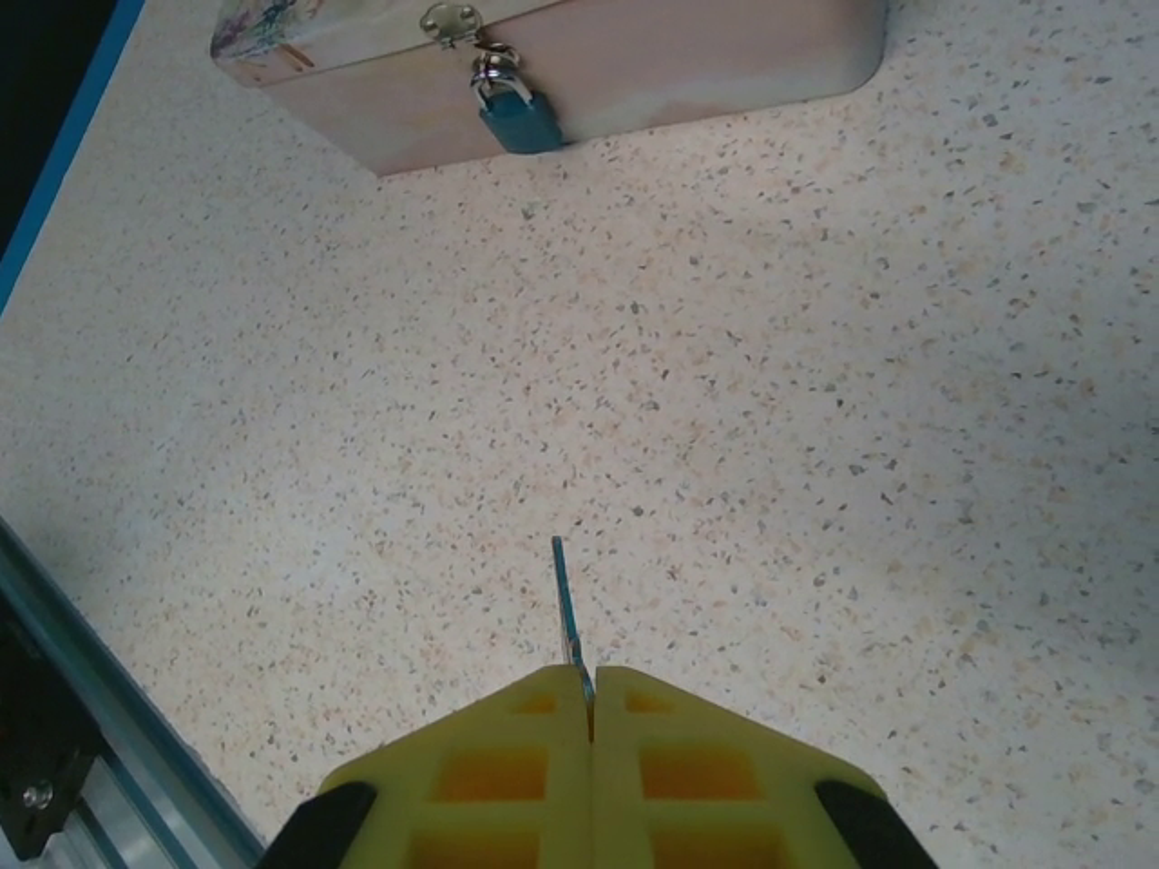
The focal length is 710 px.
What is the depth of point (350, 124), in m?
0.302
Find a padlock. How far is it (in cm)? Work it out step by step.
Position in the image: (517, 113)
Edge pixels: (489, 129), (536, 92)
Apparent span = √((536 − 489)² + (129 − 92)²) = 60 px
Actual span ≈ 2.3 cm
Distance from the camera = focal length × actual span ÷ apparent span = 710 × 2.3 ÷ 60 = 27.2 cm
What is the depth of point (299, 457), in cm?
33.1
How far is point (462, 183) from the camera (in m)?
0.319
